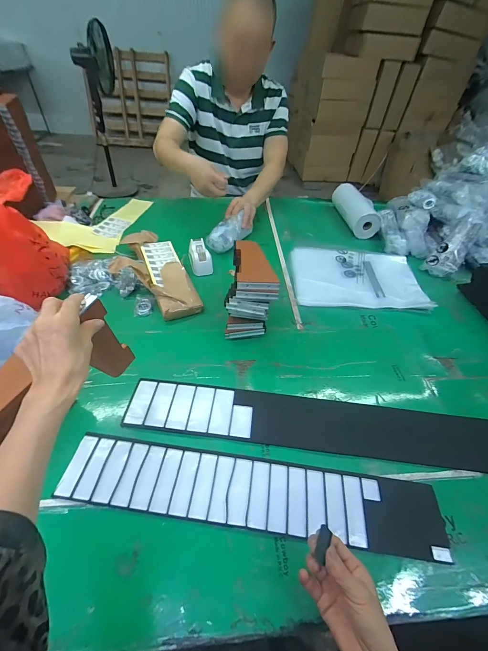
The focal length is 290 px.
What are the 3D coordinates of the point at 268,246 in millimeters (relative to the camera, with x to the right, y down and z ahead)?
(82, -261, 951)

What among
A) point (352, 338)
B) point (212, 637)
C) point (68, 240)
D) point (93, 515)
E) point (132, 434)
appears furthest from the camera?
point (68, 240)

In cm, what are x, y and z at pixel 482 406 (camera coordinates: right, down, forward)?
(49.6, 17.0, 59.5)

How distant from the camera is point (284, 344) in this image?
665mm

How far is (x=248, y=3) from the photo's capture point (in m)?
0.824

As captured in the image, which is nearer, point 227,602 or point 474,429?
point 227,602

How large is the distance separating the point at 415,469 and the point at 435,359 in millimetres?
273

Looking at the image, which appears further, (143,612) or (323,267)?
(323,267)

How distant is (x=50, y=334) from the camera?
0.297m

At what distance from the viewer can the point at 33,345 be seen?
0.298 m

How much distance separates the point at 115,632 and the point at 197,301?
0.553 metres

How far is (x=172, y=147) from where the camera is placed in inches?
34.40

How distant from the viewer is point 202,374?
57.8 cm

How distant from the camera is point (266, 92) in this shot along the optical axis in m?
1.048

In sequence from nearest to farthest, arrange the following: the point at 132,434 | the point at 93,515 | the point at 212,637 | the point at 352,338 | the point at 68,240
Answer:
the point at 212,637 < the point at 93,515 < the point at 132,434 < the point at 352,338 < the point at 68,240

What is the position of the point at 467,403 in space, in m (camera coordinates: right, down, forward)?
(0.469, 0.163, 0.601)

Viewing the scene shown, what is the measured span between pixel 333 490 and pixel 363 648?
0.174 m

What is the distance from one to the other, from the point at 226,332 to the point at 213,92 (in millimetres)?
917

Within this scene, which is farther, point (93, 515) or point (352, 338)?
point (352, 338)

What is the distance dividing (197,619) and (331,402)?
0.366m

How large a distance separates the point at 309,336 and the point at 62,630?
1.943ft

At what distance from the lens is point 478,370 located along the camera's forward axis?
0.617 meters

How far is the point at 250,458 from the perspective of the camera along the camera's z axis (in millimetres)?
463
